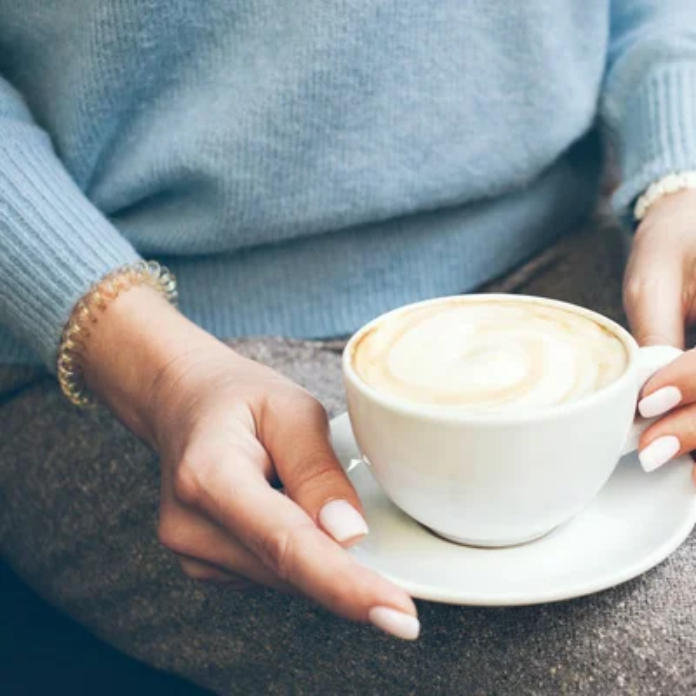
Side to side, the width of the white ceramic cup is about 10.5cm.
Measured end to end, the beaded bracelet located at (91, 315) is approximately 7.0cm.
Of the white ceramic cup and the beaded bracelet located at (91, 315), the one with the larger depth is the beaded bracelet.
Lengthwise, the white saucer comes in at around 13.3cm.
